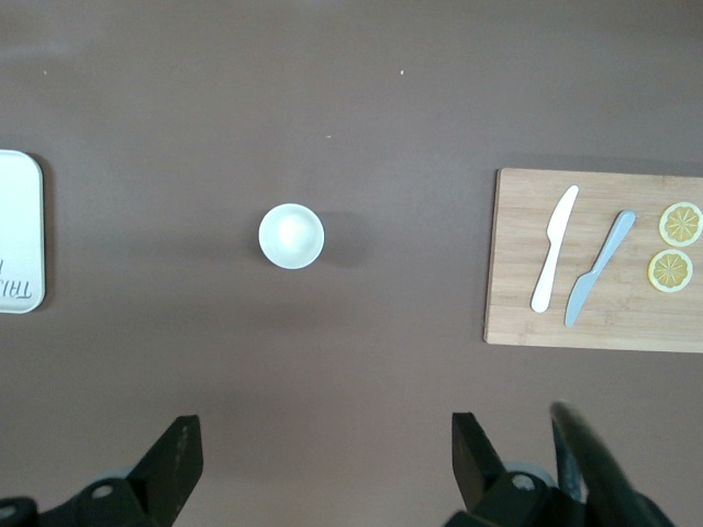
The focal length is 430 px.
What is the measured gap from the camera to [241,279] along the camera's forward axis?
58.6 cm

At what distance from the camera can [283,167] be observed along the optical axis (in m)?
0.569

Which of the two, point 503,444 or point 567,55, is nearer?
point 567,55

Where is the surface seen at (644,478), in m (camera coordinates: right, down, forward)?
(0.422, 0.310, 0.613)

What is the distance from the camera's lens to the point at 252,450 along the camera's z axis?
0.612m

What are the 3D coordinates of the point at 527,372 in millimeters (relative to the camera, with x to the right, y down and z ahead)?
(245, 152, 597)

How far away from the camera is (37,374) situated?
602 mm

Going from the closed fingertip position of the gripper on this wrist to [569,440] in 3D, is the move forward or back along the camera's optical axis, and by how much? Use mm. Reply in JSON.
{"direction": "back", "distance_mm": 55}

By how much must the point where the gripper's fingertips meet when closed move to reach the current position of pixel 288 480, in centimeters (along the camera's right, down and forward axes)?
(-8.5, 25.4, 45.3)

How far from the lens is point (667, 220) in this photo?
0.562m

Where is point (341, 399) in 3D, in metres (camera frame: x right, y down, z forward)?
(-0.019, 0.190, 0.603)

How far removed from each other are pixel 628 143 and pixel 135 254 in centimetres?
68.4

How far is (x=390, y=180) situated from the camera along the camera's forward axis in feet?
1.869

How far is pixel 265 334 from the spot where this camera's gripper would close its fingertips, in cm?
44.7

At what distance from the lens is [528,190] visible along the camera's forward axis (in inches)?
21.90

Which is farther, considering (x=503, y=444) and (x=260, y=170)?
(x=503, y=444)

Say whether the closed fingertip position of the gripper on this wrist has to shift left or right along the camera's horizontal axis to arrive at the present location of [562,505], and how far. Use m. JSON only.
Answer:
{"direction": "right", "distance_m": 0.061}

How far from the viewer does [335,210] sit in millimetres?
575

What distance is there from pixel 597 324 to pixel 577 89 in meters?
0.316

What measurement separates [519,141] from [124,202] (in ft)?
1.763

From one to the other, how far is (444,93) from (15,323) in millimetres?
671

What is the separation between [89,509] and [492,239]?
0.543 metres

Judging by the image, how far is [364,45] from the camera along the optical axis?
1.805 ft

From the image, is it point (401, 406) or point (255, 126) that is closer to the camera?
point (255, 126)

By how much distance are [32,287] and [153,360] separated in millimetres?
192
